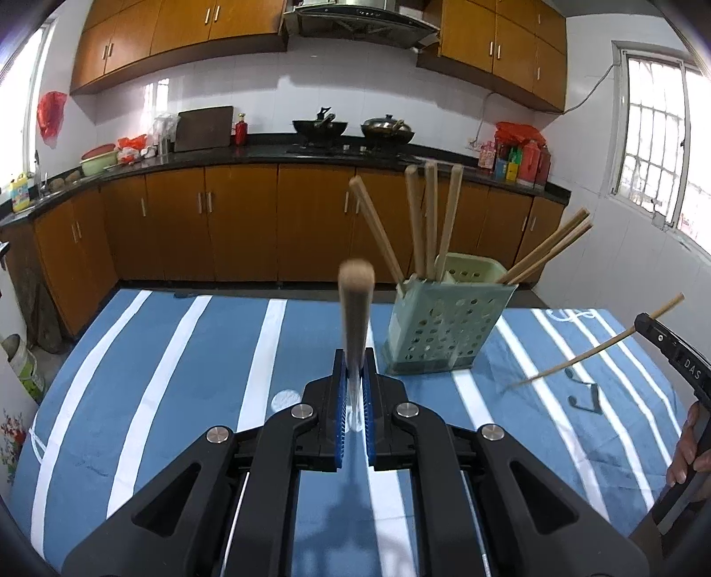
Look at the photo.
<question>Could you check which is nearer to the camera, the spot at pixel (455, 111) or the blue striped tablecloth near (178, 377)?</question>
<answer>The blue striped tablecloth near (178, 377).</answer>
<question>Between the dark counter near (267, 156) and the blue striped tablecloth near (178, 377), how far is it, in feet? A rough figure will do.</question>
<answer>4 feet.</answer>
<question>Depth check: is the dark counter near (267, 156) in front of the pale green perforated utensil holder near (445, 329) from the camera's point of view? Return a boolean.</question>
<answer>False</answer>
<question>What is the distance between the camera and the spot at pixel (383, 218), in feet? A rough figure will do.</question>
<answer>5 feet.</answer>
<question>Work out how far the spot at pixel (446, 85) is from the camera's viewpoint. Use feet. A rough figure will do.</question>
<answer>5 feet.</answer>
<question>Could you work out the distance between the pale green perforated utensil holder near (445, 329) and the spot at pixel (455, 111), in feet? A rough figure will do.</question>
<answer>6 feet.</answer>
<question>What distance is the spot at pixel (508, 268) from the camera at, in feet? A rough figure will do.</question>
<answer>6 feet.</answer>
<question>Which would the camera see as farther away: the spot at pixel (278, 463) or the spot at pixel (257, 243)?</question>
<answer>The spot at pixel (257, 243).</answer>
